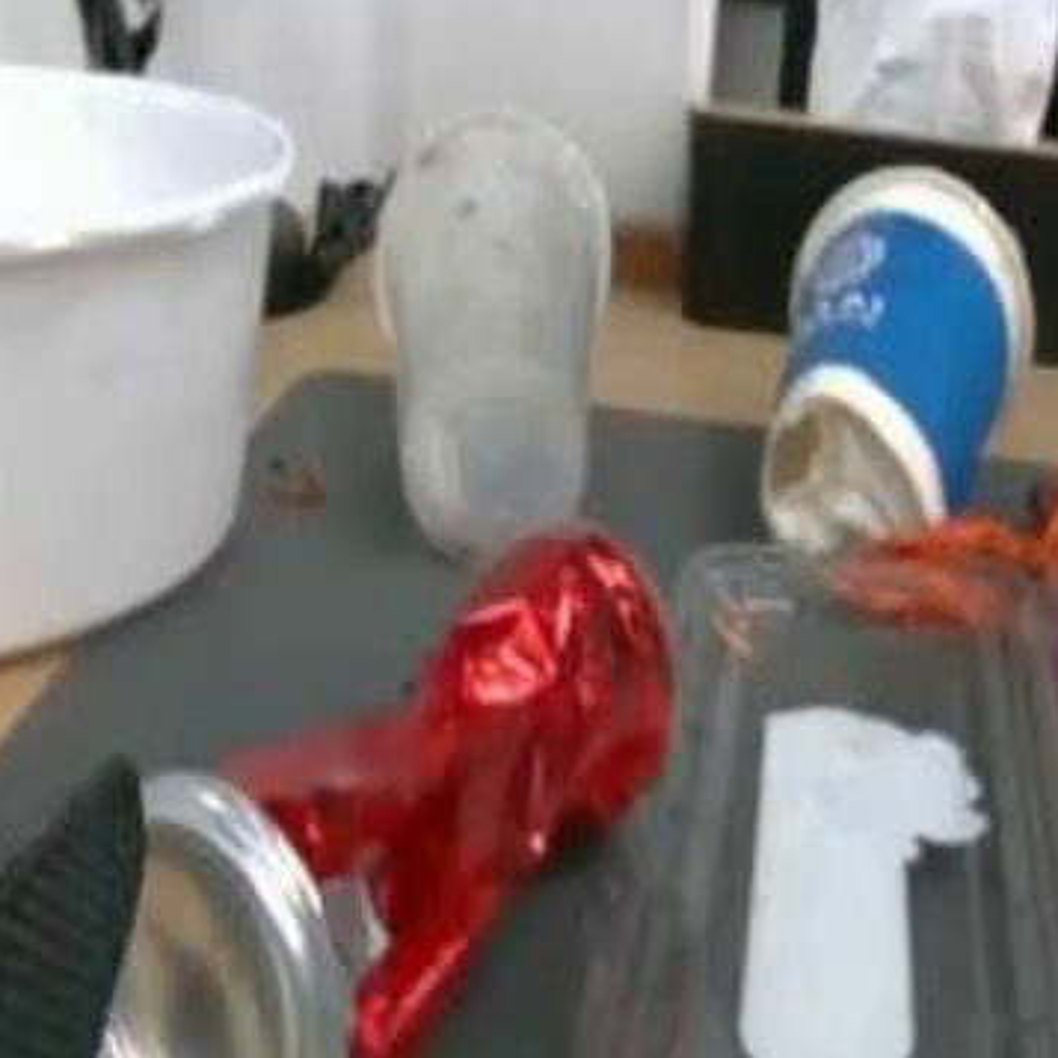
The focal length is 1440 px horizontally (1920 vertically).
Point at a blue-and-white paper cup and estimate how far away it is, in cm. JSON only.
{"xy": [911, 303], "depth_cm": 48.3}
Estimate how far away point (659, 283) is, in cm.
76.7
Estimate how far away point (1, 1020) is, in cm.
9.4
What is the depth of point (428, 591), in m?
0.450
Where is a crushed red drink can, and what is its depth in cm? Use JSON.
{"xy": [330, 872], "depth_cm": 25.1}
